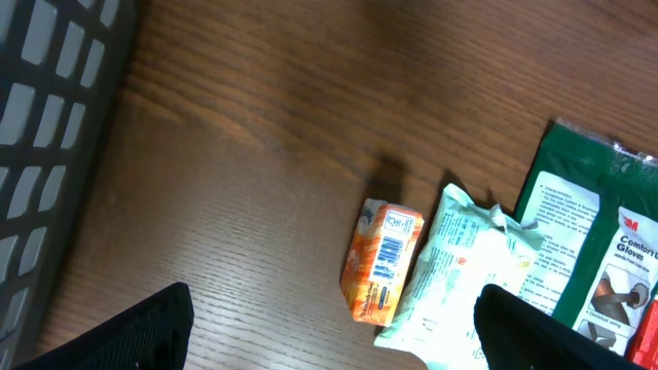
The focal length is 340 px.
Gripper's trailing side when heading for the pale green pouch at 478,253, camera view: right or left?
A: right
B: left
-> B: left
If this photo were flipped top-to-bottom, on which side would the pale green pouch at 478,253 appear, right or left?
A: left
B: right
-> B: right
